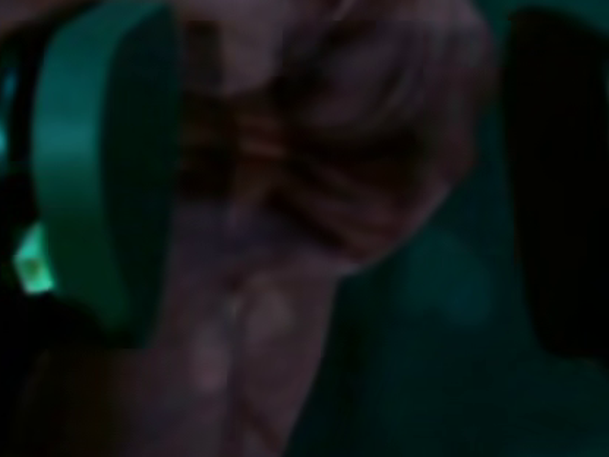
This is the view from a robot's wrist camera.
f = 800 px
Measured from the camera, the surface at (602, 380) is 0.189 metres away.
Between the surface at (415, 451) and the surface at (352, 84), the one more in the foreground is the surface at (352, 84).
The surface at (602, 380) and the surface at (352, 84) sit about 0.098 metres from each other.
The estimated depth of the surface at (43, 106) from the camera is 0.077 metres.
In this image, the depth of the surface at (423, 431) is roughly 0.202 metres.
